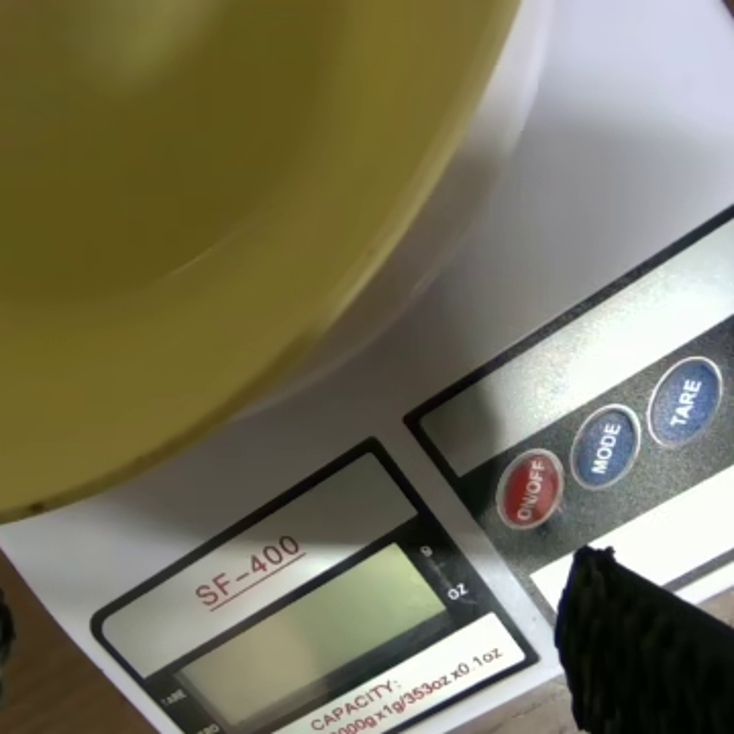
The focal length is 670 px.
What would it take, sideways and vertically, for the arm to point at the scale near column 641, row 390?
right: 2.4 inches, up: 0.8 inches

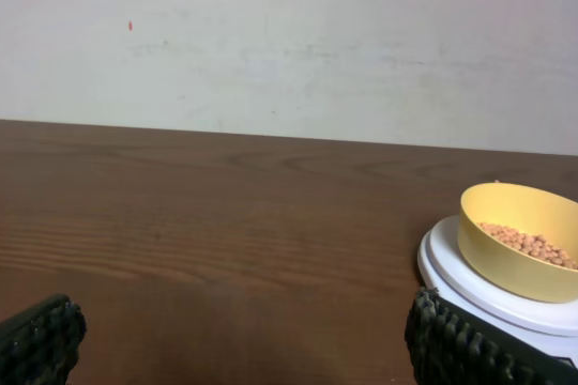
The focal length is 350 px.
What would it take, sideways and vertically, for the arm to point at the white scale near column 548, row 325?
right: 8.8 inches, down: 5.1 inches

